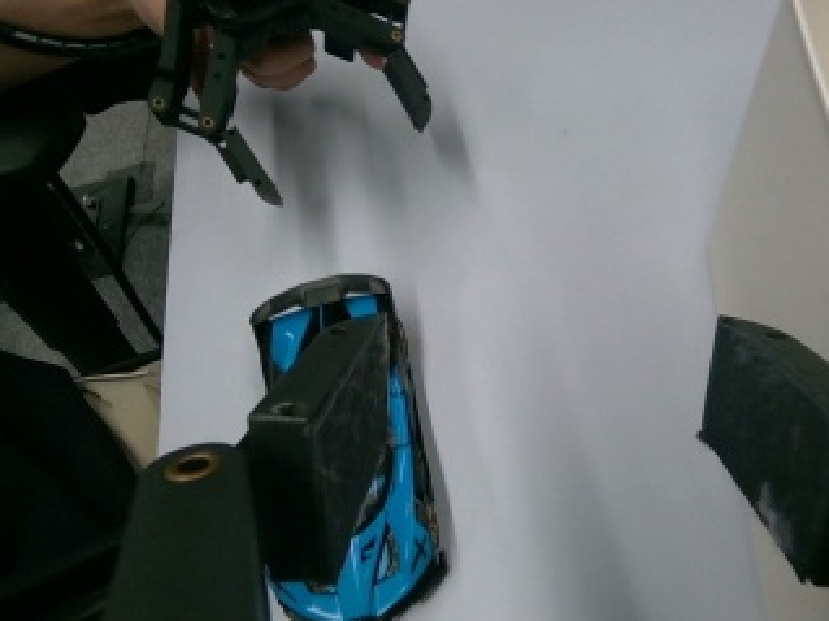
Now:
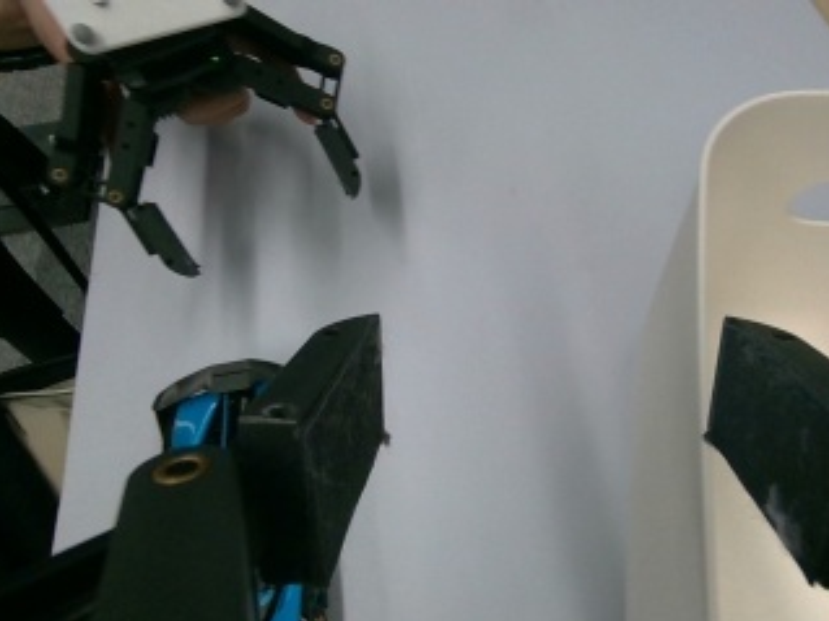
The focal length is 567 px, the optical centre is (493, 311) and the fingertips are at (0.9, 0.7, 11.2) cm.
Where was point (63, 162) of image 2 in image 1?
[162, 90]
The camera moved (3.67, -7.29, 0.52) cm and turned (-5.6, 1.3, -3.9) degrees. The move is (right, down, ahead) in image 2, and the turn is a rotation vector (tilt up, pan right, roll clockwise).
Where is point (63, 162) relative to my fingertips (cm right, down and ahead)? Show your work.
Match in image 1: (162, 90)
Lens distortion: small
Corrected for the turn = (162, 90) rotated by (5.6, -1.3, 3.9) degrees = (147, -5)
Parallax in y = -5 − 162 = -167 px
Pixels from centre = -5 − 311 = -316 px
Depth = (focal length × move down − pixels from centre × move ahead) / parallax = (567 × (-7.29) − (-316) × 0.52) / (-167) = (-4133.43 − (-164.32)) / (-167) = -3969.11 / (-167) = 23.8 cm
Right of the camera ≈ -18.3 cm
Down from the camera ≈ -6.3 cm
Offset = (right, down, depth) − fingertips = (-18.3, -6.3, 23.8) − (0.9, 0.7, 11.2) = (-19.2, -7.0, 12.6) cm
Between the fingers? no
